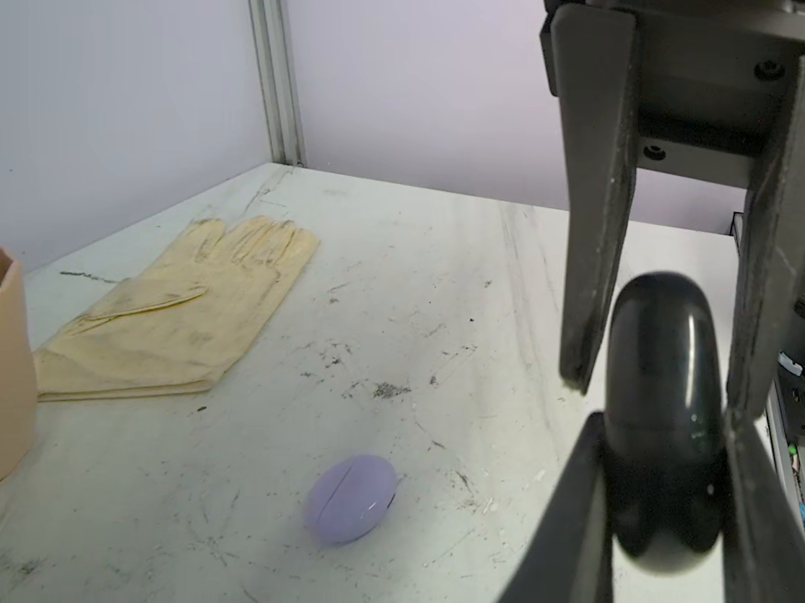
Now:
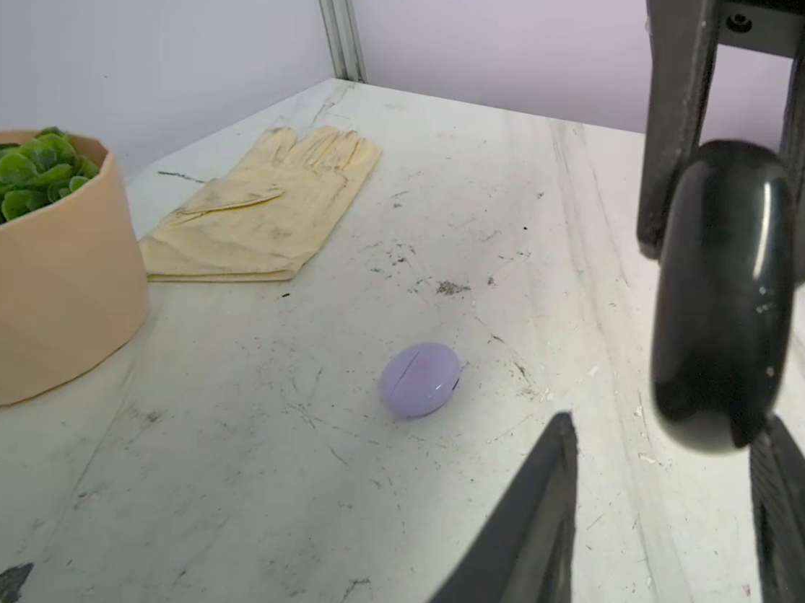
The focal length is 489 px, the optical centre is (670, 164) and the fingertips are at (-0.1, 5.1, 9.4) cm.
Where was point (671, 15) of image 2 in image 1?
[585, 173]
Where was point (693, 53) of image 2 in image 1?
[604, 206]
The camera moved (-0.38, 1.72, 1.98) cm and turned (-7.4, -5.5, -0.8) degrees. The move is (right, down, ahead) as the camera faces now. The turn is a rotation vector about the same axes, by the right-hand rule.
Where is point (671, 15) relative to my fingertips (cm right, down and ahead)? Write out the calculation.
In image 1: (585, 173)
Lens distortion: small, but non-square pixels can throw off triangulation
Depth ≈ 9.4 cm
Right of the camera ≈ 0.0 cm
Down from the camera ≈ -2.7 cm
Offset = (right, down, depth) − fingertips = (0.0, -2.7, 9.4) − (-0.1, 5.1, 9.4) = (0.1, -7.8, 0.0) cm
Between the fingers? no
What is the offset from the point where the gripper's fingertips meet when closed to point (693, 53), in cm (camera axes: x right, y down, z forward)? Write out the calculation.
In image 1: (604, 206)
Lens distortion: small, but non-square pixels can throw off triangulation
Depth ≈ 9.3 cm
Right of the camera = (x − centre x) × depth ÷ focal length = (693 − 670) × 9.3 ÷ 489 = 0.4 cm
Down from the camera = (y − centre y) × depth ÷ focal length = (53 − 164) × 9.3 ÷ 489 = -2.1 cm
Offset = (right, down, depth) − fingertips = (0.4, -2.1, 9.3) − (-0.1, 5.1, 9.4) = (0.5, -7.2, -0.1) cm
Between the fingers? no
